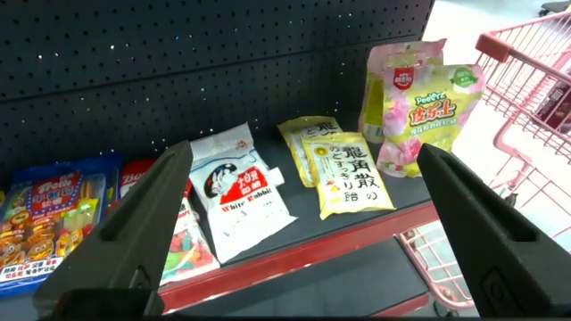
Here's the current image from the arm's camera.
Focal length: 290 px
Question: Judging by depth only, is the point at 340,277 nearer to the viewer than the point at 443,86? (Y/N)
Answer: N

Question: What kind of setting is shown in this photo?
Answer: The photo shows a dark store-style display shelf with a perforated back panel and a red front edge.

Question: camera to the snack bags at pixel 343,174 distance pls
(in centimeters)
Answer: 53.7 centimeters

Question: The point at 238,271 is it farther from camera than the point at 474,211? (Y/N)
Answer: Y

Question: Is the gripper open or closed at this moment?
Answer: The gripper is open, with a wide gap between its two black fingers.

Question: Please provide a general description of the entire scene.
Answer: Several colorful packages of packaged goods lie or stand on a dark shelf with a perforated back panel and a red front edge. A pink wire shopping cart is visible at the right side of the photo. Two black gripper fingers extend into view from the bottom.

